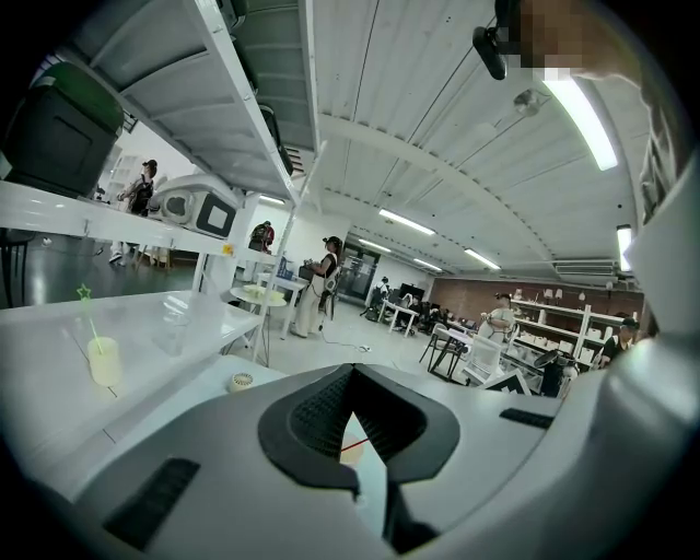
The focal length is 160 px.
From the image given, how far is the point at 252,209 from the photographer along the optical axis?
3.871 ft

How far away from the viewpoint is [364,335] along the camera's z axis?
3.40 meters

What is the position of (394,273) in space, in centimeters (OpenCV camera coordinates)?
(123.4, -19.9, 467.0)

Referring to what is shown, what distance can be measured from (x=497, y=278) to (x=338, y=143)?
16.856 feet

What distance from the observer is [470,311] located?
413.4 centimetres

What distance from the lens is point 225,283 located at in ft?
3.80

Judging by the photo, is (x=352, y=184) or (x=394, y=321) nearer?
(x=352, y=184)

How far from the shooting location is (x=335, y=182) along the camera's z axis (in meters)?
3.31

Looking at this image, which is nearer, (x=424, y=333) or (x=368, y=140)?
(x=368, y=140)

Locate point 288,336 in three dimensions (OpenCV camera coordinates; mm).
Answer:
(-900, 791, 2201)

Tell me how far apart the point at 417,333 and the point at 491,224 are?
352.4cm

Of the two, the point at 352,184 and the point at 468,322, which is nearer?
the point at 352,184

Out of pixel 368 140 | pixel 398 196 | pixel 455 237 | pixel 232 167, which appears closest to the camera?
pixel 232 167

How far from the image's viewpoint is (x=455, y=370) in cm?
262.3

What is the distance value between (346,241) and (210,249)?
4554 mm

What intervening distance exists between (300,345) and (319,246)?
304.1 centimetres

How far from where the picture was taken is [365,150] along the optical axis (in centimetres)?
210.2

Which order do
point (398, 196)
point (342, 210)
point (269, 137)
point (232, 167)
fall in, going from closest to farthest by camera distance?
point (269, 137) < point (232, 167) < point (398, 196) < point (342, 210)

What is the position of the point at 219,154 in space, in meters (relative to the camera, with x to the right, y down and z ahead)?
(-0.662, -0.633, 0.571)

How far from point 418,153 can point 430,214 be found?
1749 millimetres

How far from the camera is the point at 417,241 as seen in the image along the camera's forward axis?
4.37m

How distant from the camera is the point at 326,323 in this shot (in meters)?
3.39

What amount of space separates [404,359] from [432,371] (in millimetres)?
530
